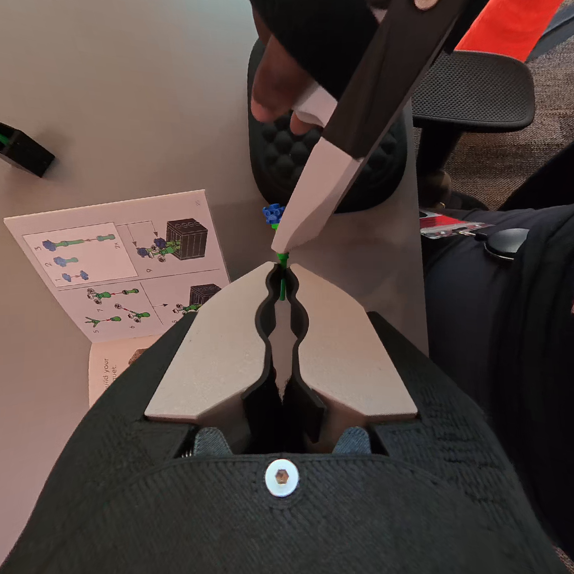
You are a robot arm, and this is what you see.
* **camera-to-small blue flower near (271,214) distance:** 12.3 centimetres
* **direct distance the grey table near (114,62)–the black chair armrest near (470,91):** 37.8 centimetres
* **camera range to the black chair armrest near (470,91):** 31.5 centimetres
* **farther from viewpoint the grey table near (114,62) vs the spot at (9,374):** The grey table near (114,62)
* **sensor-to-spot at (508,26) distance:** 79.8 centimetres
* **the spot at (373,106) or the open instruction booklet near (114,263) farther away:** The open instruction booklet near (114,263)
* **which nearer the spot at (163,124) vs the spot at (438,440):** The spot at (438,440)
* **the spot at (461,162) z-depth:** 99.7 centimetres
